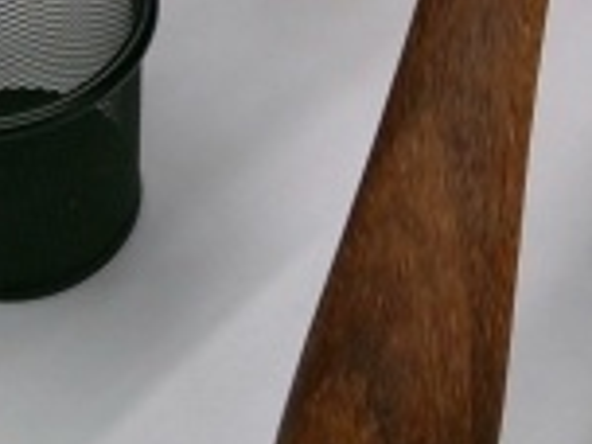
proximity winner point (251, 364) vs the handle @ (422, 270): The handle @ (422, 270).
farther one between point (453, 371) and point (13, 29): Point (13, 29).
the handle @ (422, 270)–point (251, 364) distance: 17.6 centimeters.
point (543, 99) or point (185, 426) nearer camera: Point (185, 426).
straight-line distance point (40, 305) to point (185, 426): 6.1 centimeters.
